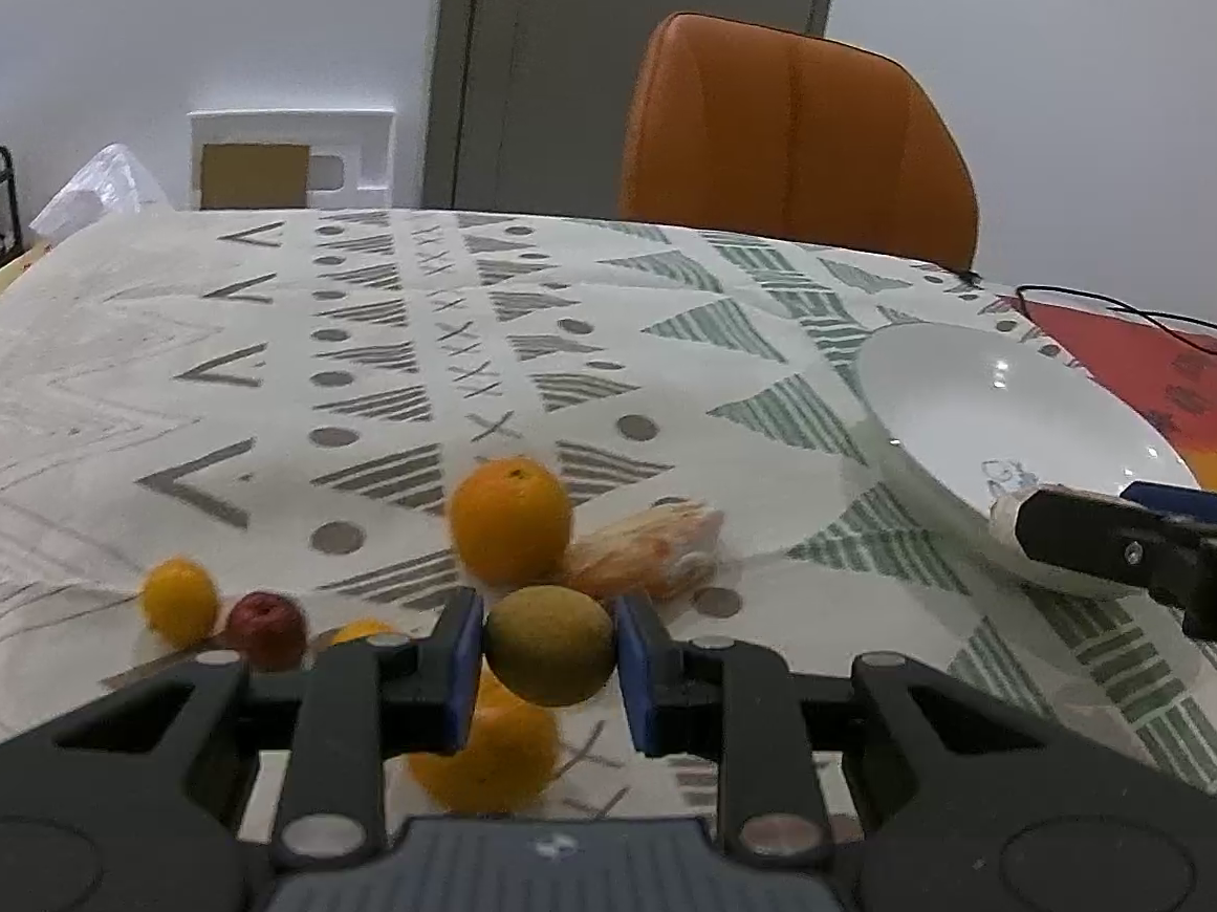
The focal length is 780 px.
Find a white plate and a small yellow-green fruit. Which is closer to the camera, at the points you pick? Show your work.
White plate: at (971, 415), depth ~ 37.6 cm
Small yellow-green fruit: at (546, 637), depth ~ 13.2 cm
Compare the depths: 13.2 < 37.6
Closer to the camera: small yellow-green fruit
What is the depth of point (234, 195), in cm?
154.3
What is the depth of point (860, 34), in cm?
147.6
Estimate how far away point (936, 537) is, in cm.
29.8
